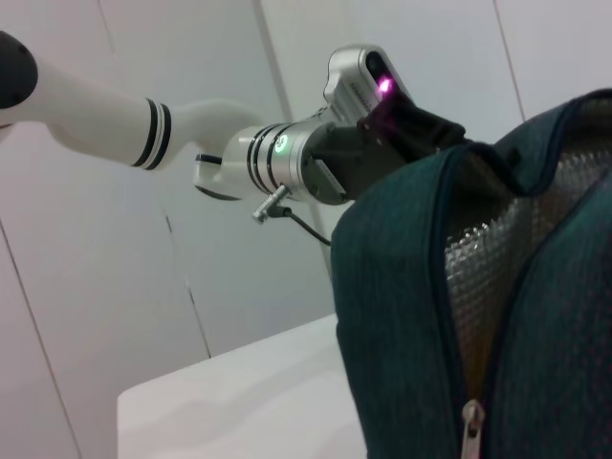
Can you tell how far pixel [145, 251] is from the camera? It's about 134.7 centimeters away.
